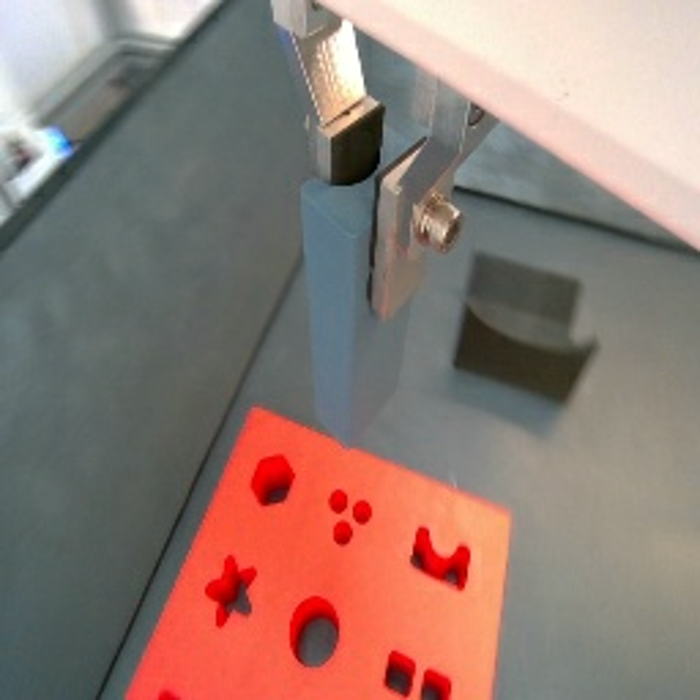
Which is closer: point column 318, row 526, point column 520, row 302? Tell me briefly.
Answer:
Point column 318, row 526, I think.
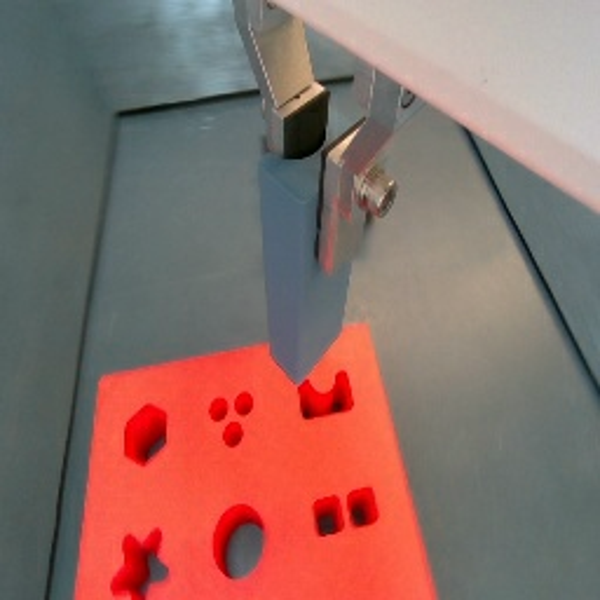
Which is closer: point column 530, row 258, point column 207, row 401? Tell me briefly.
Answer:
Point column 207, row 401, I think.
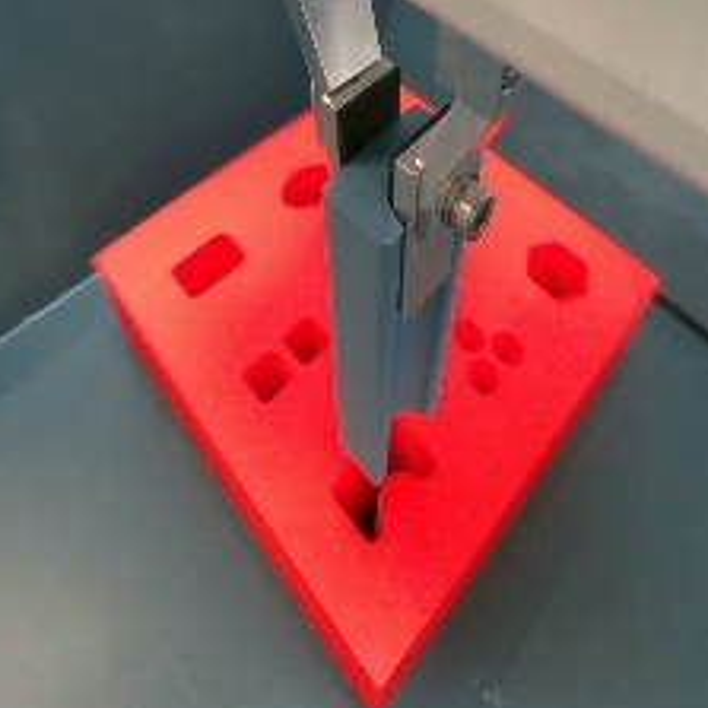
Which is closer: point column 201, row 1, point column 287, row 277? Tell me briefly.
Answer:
Point column 287, row 277, I think.
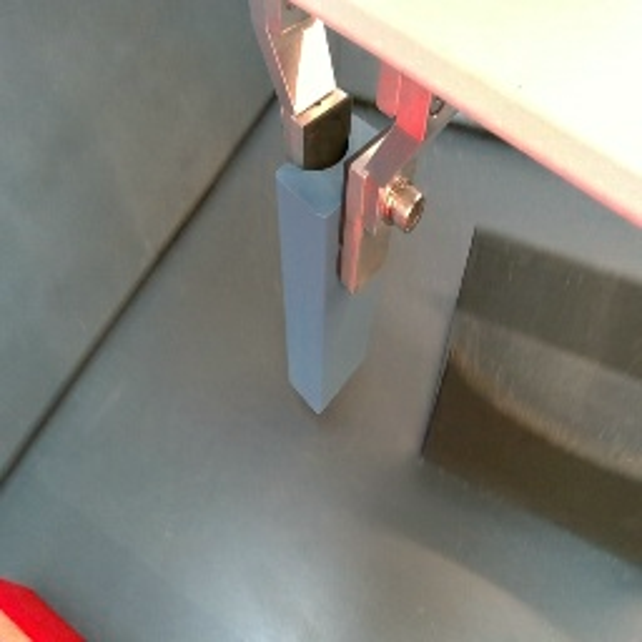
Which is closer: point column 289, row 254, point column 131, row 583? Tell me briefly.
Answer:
Point column 289, row 254, I think.
